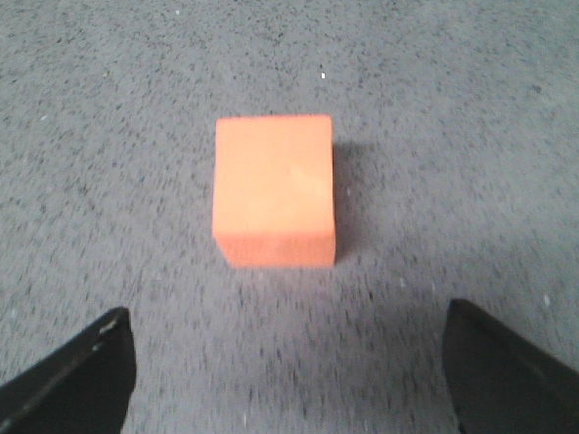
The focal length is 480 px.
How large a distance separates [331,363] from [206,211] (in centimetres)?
11.5

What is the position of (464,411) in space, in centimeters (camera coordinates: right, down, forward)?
(3.8, 4.2, 10.6)

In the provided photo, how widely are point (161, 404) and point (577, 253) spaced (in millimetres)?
243

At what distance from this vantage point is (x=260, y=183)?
0.23 m

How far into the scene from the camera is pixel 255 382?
0.26m

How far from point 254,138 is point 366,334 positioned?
0.399 ft

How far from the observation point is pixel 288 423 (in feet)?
0.82

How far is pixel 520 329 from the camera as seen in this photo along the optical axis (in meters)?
0.26

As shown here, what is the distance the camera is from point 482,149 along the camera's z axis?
30.3 centimetres

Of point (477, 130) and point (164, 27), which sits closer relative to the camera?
point (477, 130)

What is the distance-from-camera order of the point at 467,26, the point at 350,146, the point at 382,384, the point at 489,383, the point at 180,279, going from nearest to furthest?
the point at 489,383 → the point at 382,384 → the point at 180,279 → the point at 350,146 → the point at 467,26

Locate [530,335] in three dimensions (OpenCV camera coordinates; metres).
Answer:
(0.129, 0.063, 0.261)

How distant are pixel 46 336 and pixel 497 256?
0.26 metres

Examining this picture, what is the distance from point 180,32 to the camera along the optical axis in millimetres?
349

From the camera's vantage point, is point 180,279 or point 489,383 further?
point 180,279

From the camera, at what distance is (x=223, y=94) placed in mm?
327

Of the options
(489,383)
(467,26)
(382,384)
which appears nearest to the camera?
(489,383)

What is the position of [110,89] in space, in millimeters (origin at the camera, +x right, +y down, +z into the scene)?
(-124, -88, 332)

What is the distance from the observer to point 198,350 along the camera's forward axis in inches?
10.41

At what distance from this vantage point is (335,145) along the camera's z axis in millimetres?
309

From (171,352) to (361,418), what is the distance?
0.348 feet

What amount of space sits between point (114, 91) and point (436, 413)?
0.28 meters

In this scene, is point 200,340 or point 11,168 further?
point 11,168
